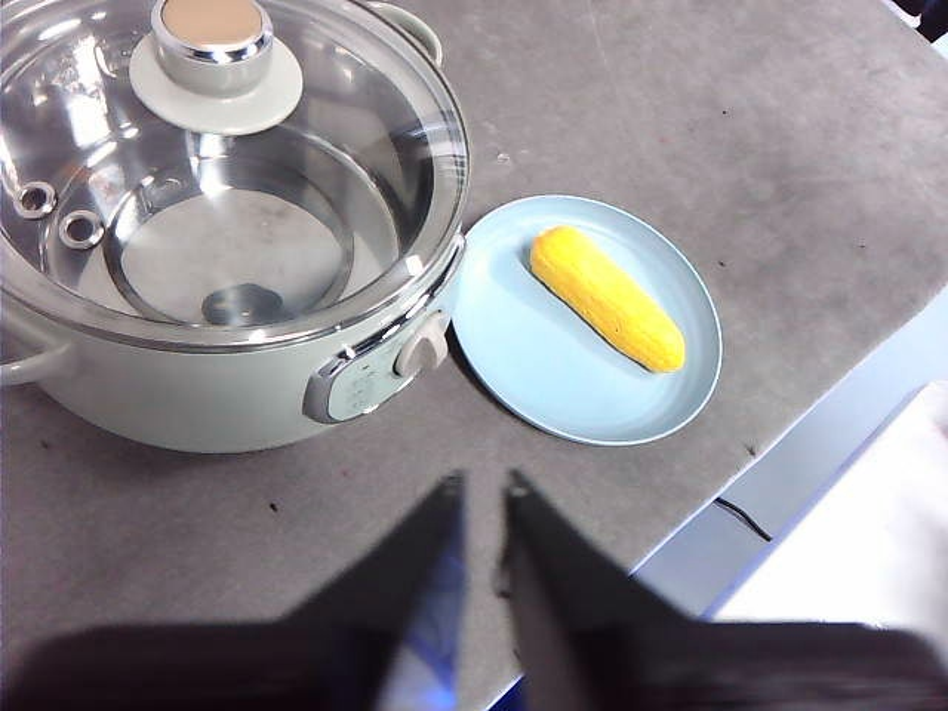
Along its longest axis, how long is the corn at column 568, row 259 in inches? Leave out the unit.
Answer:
5
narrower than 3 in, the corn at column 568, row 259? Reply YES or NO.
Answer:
YES
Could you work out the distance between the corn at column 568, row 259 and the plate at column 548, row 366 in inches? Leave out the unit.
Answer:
3
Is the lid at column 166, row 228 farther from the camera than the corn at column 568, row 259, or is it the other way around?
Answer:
corn
